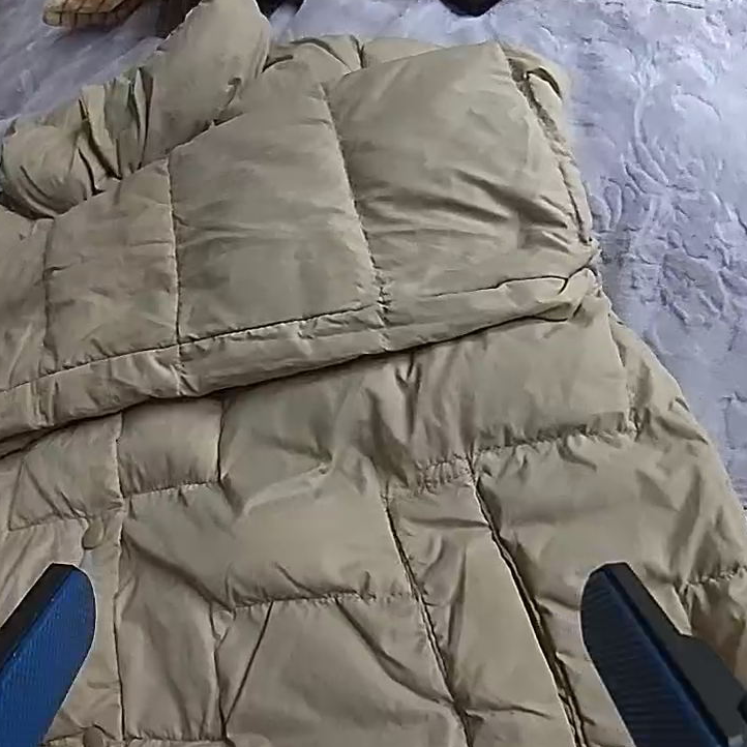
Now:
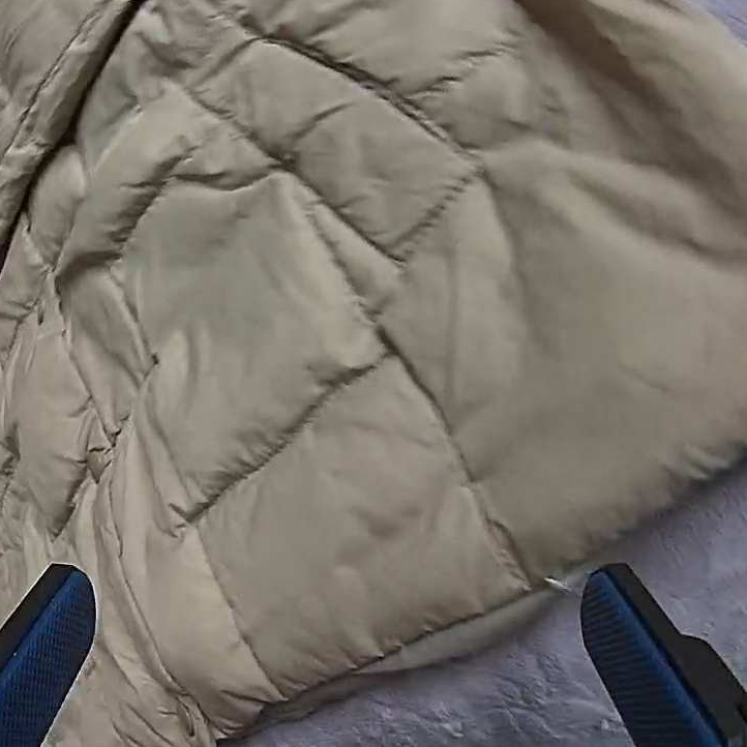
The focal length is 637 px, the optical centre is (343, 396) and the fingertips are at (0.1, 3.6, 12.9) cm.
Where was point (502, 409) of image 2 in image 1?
out of view
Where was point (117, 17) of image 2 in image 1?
[361, 352]
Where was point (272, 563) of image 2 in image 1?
out of view
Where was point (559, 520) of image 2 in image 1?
out of view
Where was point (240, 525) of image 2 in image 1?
out of view
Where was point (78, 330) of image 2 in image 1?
[136, 615]
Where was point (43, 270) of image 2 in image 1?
[116, 502]
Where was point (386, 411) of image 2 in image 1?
out of view
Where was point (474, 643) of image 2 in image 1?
out of view
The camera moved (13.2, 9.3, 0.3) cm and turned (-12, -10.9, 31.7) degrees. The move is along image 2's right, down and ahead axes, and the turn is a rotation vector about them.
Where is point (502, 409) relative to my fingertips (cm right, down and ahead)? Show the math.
In image 1: out of view, so can't triangulate
Estimated depth ~ 13.9 cm
Right of the camera = (x - centre x) * depth / focal length = (502 - 343) * 13.9 / 637 = 3.5 cm
Down from the camera = (y - centre y) * depth / focal length = (409 - 396) * 13.9 / 637 = 0.3 cm
Offset = (right, down, depth) - fingertips = (3.5, 0.3, 13.9) - (0.1, 3.6, 12.9) = (3.4, -3.3, 1.0) cm
If I closed now, would that point be between the fingertips? no
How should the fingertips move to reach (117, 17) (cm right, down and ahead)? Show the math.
In image 1: (361, 352)
Lens distortion: too large to triangulate
Estimated depth ~ 24.2 cm
Right of the camera ~ -10.4 cm
Down from the camera ~ -17.5 cm
Offset = (right, down, depth) - fingertips = (-10.4, -17.5, 24.2) - (0.1, 3.6, 12.9) = (-10.5, -21.1, 11.3) cm
If I closed now, would that point be between the fingertips? no
